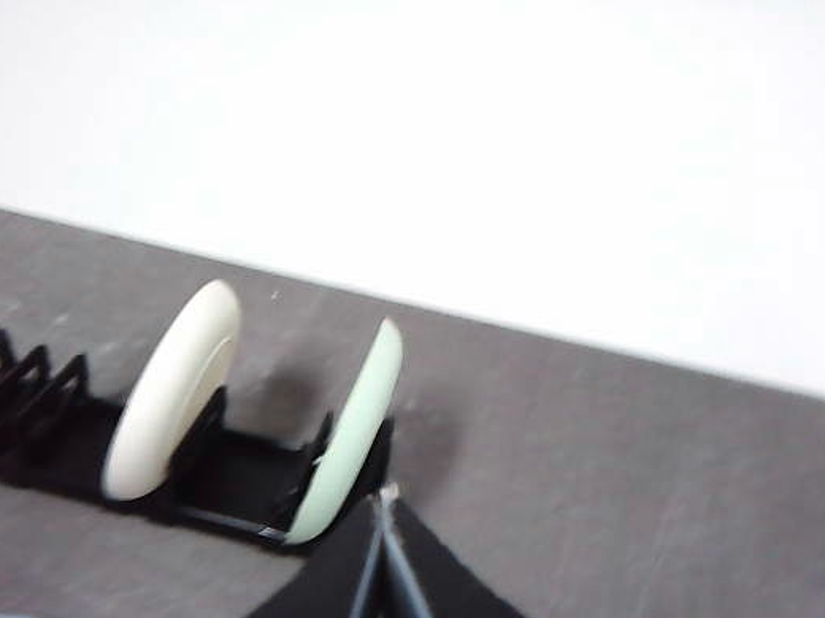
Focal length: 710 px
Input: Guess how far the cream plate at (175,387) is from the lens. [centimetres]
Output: That's 51.8 cm.
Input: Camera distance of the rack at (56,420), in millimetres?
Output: It's about 668 mm away.
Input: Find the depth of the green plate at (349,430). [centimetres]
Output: Approximately 49.4 cm.
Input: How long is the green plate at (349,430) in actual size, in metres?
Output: Roughly 0.173 m.
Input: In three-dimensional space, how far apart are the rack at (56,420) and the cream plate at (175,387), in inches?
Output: Straight line: 8.6 in.
